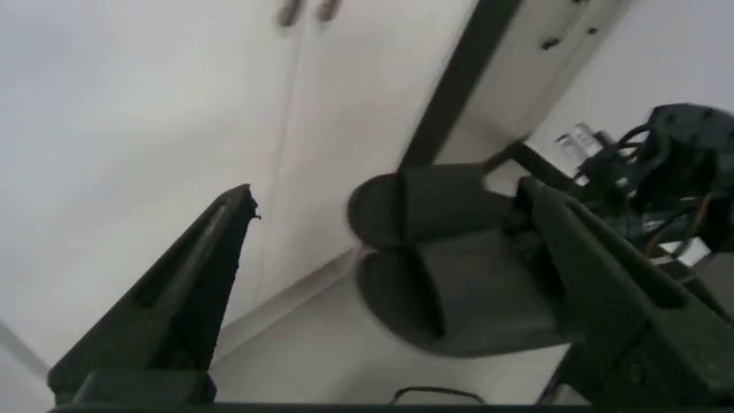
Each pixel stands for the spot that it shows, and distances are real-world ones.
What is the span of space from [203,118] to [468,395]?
2.739 feet

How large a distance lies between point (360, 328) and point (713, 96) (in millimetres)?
1187

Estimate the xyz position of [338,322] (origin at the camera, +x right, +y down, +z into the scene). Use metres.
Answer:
(-0.061, 0.262, 0.887)

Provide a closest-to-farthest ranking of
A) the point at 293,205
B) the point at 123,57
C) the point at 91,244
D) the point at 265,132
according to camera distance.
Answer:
1. the point at 123,57
2. the point at 91,244
3. the point at 265,132
4. the point at 293,205

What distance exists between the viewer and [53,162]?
0.777ft

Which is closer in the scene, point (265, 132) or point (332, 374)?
point (265, 132)

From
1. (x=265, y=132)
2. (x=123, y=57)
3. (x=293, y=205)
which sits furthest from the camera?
(x=293, y=205)

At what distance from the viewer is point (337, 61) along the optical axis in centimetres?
39.7

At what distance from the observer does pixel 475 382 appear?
0.89m

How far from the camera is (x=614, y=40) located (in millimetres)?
1159

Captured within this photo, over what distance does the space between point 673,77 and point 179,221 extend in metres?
1.39

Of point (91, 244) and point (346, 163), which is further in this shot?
point (346, 163)

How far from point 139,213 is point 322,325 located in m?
0.62

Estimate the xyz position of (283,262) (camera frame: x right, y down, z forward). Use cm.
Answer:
(-12.4, 7.6, 57.1)

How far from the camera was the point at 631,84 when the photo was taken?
117.3cm

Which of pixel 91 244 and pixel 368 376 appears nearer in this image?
pixel 91 244

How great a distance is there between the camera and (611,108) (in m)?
1.23

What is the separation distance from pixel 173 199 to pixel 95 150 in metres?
0.09

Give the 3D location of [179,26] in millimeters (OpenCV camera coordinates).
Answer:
(-125, -125, 251)

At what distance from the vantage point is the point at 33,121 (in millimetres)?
216

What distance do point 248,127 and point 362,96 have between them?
0.17 m

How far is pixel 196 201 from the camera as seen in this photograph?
354 millimetres

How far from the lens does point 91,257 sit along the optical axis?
299 millimetres
